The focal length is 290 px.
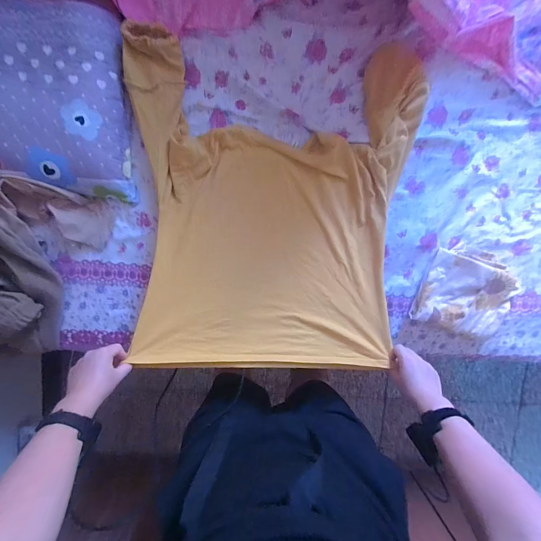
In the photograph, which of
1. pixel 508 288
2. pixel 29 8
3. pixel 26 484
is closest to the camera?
pixel 26 484

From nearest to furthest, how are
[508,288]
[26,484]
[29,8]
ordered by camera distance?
[26,484], [29,8], [508,288]

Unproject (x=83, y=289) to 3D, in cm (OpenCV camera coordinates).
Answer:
(-48.3, 5.0, 74.4)

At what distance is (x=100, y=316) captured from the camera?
0.758 meters

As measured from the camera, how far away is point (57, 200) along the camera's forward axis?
677 mm

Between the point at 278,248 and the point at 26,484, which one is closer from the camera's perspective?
the point at 26,484

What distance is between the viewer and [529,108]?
71.9 centimetres

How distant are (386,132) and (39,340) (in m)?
1.028

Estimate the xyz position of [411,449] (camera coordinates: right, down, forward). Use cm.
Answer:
(26.0, 33.0, 53.0)

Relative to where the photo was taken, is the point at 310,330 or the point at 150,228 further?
the point at 150,228

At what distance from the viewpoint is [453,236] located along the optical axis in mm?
745

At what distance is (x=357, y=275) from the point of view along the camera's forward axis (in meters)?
0.693

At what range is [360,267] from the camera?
2.280ft

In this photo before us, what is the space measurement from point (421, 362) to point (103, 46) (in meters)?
0.946

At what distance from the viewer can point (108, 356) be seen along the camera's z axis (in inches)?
22.10

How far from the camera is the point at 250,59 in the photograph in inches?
26.44

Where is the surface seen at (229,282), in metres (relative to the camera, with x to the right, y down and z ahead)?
(-0.100, 0.029, 0.700)

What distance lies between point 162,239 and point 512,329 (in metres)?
0.952

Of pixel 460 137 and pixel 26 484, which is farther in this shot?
pixel 460 137

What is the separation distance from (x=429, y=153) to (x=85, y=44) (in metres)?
0.814

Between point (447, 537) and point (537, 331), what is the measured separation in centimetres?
65.8

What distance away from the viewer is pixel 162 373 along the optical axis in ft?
2.408

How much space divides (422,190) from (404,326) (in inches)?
14.10
